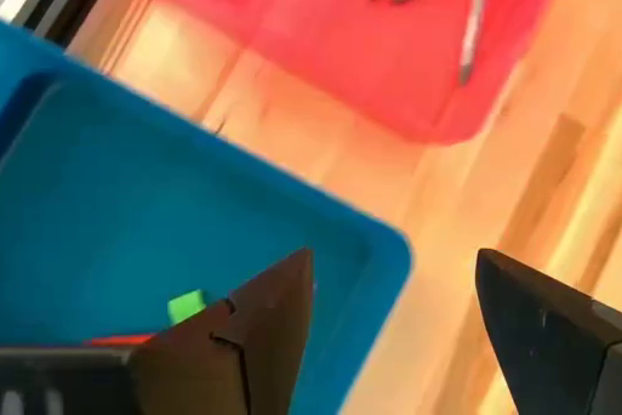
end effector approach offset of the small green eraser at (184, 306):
12 centimetres
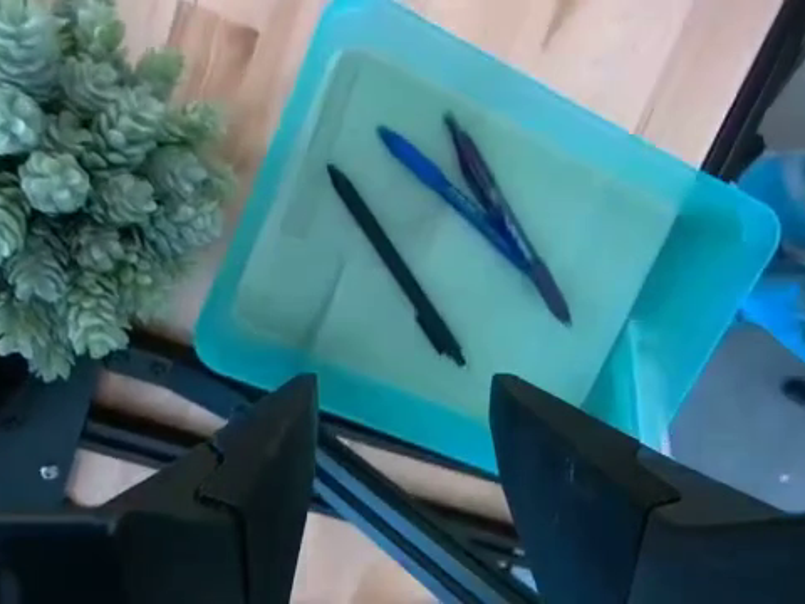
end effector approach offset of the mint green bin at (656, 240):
24 centimetres
